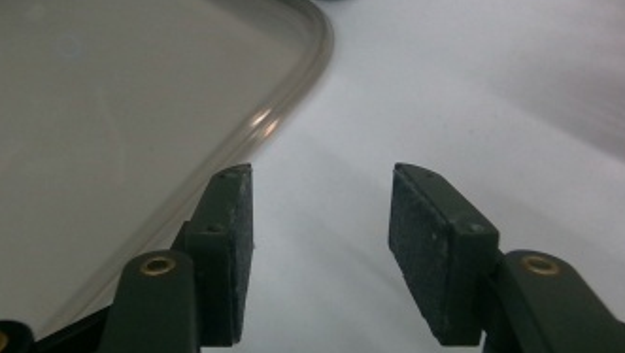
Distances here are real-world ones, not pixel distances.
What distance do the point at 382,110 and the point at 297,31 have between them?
59mm

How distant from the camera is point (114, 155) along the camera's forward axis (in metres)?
0.181

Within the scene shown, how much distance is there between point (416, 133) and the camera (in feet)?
0.545

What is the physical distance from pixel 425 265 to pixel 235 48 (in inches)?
6.02

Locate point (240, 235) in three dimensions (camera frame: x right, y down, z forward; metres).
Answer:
(-0.015, 0.012, 0.083)

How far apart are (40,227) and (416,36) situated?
0.185 meters

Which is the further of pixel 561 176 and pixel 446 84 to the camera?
pixel 446 84

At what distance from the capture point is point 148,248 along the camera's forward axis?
0.157m

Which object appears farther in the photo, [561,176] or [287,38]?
[287,38]

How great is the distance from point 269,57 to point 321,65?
0.026 m

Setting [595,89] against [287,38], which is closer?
[595,89]

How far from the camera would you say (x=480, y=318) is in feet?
0.237

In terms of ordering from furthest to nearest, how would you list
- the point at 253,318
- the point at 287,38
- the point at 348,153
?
the point at 287,38
the point at 348,153
the point at 253,318

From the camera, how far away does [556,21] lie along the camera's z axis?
0.179m

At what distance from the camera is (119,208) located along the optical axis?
0.551 feet

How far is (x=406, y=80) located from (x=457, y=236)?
0.119m

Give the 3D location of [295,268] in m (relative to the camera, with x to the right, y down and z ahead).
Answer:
(-0.006, 0.034, 0.149)

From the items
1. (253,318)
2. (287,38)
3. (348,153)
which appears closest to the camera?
(253,318)

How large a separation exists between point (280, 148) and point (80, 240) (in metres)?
0.091

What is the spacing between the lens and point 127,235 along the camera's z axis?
0.531 ft

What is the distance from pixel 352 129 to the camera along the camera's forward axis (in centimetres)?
17.1

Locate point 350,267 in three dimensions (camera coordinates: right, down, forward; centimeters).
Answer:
(1.3, 3.2, 14.7)

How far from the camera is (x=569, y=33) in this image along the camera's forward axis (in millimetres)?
175
